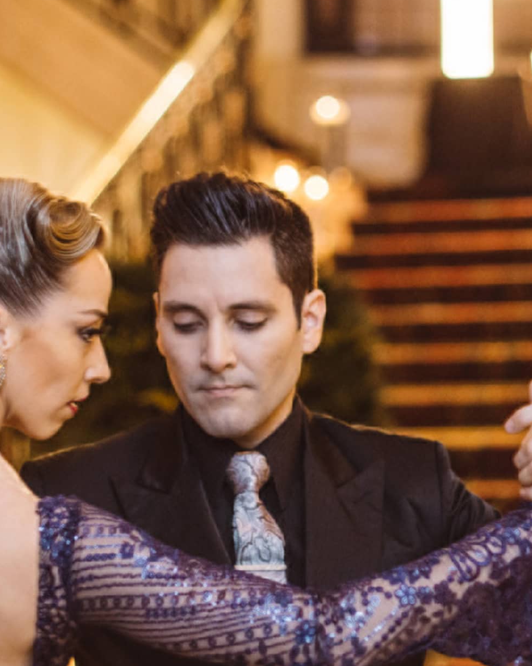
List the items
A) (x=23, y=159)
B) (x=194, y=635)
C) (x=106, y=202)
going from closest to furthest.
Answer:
(x=194, y=635)
(x=106, y=202)
(x=23, y=159)

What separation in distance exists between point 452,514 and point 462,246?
6562 millimetres

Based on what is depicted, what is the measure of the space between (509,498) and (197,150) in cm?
279

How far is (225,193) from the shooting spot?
2109 millimetres

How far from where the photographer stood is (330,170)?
10.0 metres

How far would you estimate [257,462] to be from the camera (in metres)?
2.16

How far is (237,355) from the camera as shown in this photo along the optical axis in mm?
2059

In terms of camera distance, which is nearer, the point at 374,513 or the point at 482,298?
the point at 374,513

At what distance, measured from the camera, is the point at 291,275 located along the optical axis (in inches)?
84.7

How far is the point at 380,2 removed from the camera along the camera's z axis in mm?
11849

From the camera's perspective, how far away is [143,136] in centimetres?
702

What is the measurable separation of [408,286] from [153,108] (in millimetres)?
1981

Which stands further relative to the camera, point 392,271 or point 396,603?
point 392,271

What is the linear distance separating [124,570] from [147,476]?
435 millimetres

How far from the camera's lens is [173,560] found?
5.86ft

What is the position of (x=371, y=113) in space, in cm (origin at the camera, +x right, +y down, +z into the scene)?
(86, -180, 1145)

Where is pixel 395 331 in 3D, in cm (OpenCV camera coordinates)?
(73, -1, 790)

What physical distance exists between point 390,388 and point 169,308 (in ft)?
17.5

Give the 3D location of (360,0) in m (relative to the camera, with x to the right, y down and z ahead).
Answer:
(0.80, -2.83, 11.85)

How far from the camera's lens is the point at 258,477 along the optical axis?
7.04ft

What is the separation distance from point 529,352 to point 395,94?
14.5ft

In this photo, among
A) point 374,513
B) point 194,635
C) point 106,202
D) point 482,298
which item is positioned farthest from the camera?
point 482,298

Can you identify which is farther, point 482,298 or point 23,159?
point 23,159
